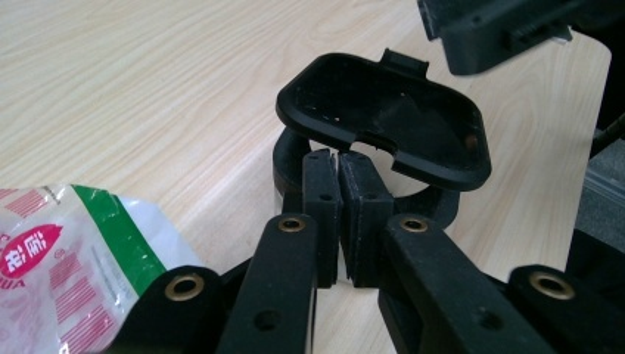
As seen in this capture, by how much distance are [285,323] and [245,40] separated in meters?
0.30

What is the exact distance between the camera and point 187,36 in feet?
0.97

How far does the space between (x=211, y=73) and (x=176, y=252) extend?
19.5 cm

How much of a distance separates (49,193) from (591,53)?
1.616ft

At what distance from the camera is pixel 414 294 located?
6.1cm

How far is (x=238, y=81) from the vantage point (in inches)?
10.55

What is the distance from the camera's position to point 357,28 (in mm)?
330

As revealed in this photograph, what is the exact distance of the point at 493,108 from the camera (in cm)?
28.1

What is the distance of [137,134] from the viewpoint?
227 millimetres

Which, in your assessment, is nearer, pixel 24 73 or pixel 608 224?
pixel 24 73

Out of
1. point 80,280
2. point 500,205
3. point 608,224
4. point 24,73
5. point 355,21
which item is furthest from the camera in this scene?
point 608,224

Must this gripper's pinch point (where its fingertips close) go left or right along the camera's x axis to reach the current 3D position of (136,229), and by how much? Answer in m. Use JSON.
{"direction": "left", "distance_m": 0.079}

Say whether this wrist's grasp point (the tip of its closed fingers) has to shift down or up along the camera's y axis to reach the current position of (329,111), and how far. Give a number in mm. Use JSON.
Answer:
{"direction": "up", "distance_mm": 29}

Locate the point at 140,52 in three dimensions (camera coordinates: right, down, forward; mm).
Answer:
(-150, -109, 277)

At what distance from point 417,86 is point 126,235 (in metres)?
0.15

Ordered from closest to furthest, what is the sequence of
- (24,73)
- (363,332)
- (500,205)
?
(363,332) < (500,205) < (24,73)

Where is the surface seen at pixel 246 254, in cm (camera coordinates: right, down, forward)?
(-3.8, 4.5, 18.6)

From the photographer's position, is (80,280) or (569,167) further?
(569,167)

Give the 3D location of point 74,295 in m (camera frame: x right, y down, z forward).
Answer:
(-0.083, 0.041, 0.111)

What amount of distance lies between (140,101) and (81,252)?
0.523 ft

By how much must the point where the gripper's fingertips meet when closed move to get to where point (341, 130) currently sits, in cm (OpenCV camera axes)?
(0.2, -2.0, 1.6)

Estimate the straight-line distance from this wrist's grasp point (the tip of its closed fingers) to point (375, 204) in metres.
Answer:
0.03

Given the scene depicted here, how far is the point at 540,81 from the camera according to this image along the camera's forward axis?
1.021ft

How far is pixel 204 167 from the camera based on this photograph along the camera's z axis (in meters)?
0.22

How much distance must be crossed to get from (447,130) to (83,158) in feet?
0.73

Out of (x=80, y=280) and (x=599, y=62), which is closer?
(x=80, y=280)

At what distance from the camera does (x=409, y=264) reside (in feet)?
0.21
